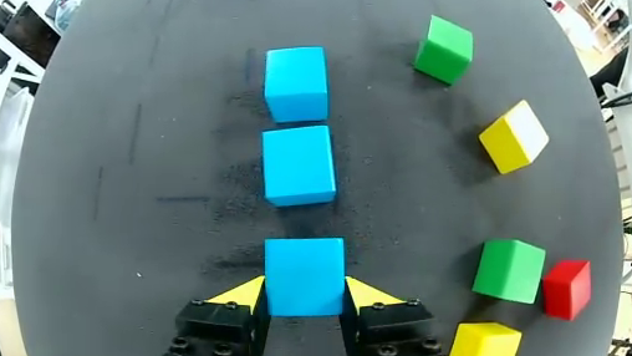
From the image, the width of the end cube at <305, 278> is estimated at 32mm.
